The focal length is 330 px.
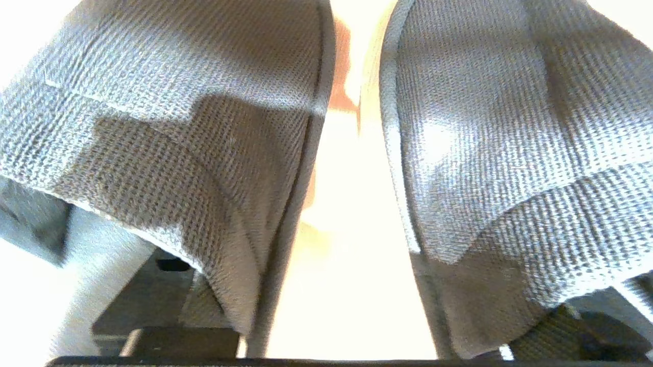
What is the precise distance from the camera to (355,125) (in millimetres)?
153

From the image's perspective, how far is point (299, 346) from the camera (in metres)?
0.18

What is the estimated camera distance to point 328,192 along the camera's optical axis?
0.531ft

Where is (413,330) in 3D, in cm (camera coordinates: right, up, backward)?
(4.7, -8.1, -18.0)

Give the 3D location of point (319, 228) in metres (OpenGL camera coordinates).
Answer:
(-0.004, -0.023, -0.166)

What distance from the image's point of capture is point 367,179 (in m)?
0.16

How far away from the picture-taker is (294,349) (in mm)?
184

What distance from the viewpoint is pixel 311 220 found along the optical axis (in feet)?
0.54

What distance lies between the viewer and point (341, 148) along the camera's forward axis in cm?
15.5

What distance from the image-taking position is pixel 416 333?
18.0cm

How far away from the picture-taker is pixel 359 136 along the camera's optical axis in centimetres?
15.5

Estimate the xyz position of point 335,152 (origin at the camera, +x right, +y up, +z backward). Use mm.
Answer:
(4, 15, -156)
